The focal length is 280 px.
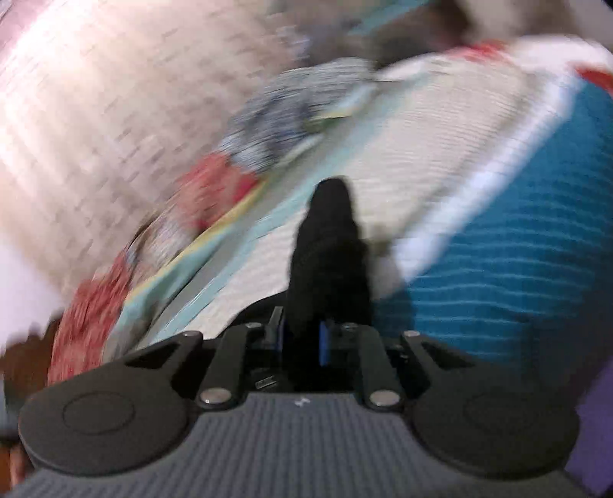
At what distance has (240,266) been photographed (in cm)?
56.3

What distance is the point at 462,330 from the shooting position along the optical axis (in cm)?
16.2

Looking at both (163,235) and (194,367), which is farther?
(163,235)

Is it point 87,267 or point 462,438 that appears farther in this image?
point 87,267

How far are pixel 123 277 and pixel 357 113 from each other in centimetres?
112.6

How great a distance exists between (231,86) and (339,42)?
60.0 cm

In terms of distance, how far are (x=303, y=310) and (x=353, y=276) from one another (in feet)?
0.106

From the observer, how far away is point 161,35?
102.6cm

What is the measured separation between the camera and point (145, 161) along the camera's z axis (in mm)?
1279

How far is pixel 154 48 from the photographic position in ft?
3.431

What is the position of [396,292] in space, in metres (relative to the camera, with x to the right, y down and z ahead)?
(0.077, 0.040, 0.226)

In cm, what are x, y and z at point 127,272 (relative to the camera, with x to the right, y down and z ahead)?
(-76.1, 12.6, 106.9)

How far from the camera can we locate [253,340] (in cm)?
9.0

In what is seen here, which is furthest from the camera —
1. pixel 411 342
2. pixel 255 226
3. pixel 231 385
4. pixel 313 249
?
pixel 255 226

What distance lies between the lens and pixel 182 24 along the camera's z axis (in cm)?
102.7

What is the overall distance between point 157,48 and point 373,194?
1421 mm

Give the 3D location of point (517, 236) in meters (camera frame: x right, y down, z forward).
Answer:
(0.156, -0.006, 0.166)

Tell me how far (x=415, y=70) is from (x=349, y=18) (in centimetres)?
43.2

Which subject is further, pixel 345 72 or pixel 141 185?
pixel 141 185

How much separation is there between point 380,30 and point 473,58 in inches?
16.56

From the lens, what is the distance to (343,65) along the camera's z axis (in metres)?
0.724

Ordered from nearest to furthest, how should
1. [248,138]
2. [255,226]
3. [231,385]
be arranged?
[231,385]
[255,226]
[248,138]

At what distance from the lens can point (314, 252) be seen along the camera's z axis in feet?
0.504
